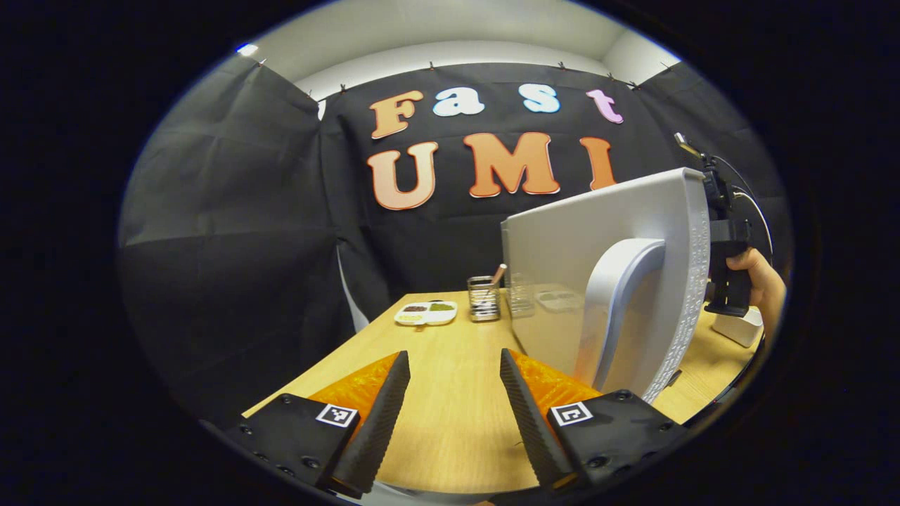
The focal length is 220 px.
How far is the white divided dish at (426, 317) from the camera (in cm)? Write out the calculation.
True size ≈ 17.8 cm
Edges: (396, 314), (456, 312)
Size in pixels = sqrt((456 - 396)^2 + (314 - 312)^2) = 60 px
Distance from the camera = focal length * true size / size in pixels = 220 * 17.8 / 60 = 65.3 cm
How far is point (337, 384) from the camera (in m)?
0.09
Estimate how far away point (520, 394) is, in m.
0.09
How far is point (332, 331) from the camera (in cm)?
88.9
